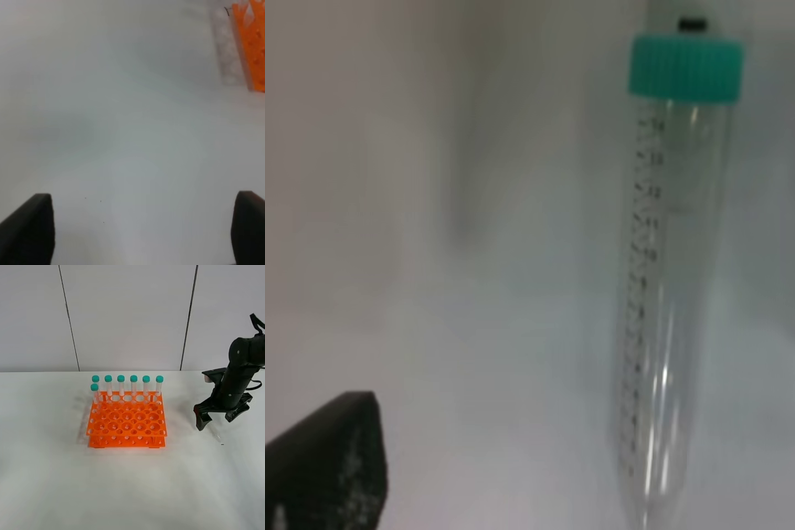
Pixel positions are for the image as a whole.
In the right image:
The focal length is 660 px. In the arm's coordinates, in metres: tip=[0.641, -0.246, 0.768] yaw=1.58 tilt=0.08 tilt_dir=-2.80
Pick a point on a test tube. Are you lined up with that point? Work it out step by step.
Test tube: pixel (672, 299)
Going straight down, the gripper lands at: (637, 353)
Error right in the image ~ 0.008 m
Error up in the image ~ 0.013 m
Image right, in the arm's axes = (cos(yaw), sin(yaw)) = (cos(1.58), sin(1.58)) = (-0.009, 1.000)
Image up, in the arm's axes = (-sin(yaw), cos(yaw)) = (-1.000, -0.009)
Move = error right * image right + error up * image up = 0.008 * (-0.009, 1.000) + 0.013 * (-1.000, -0.009) = (-0.013, 0.008) m
Target = tip + move = (0.641, -0.246) + (-0.013, 0.008) = (0.628, -0.238) m
Distance to move = sqrt((-0.013)**2 + 0.008**2) = 0.015 m
Lined up (within 0.02 m)? 0.015 < 0.02, so yes
